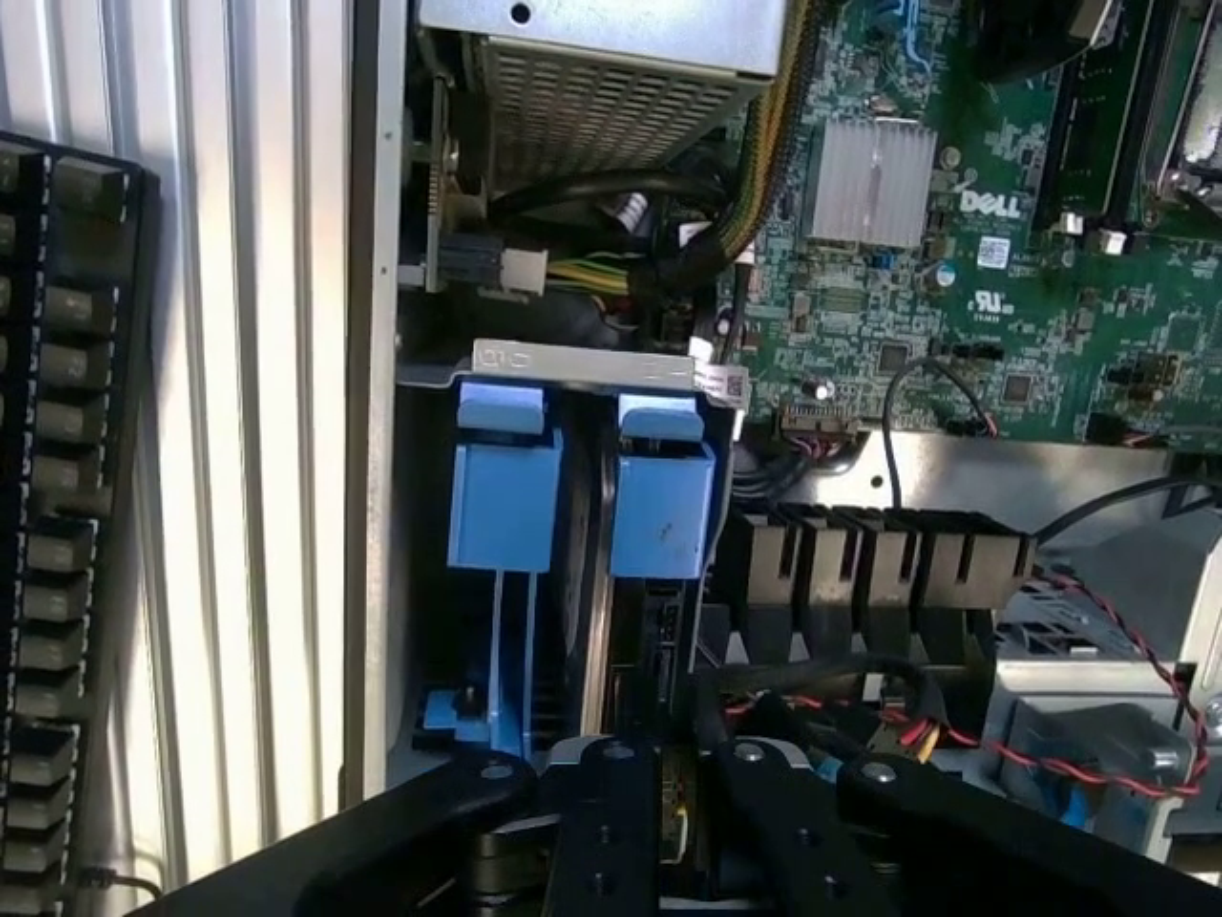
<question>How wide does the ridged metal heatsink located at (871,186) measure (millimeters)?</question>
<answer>Probably around 47 mm.</answer>
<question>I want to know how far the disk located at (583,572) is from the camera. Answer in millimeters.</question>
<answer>Roughly 179 mm from the viewpoint.</answer>
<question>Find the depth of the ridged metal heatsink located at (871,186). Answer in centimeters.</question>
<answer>About 27.8 cm from the camera.</answer>
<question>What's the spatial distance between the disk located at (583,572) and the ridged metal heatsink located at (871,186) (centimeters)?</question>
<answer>Somewhere around 19.3 cm.</answer>
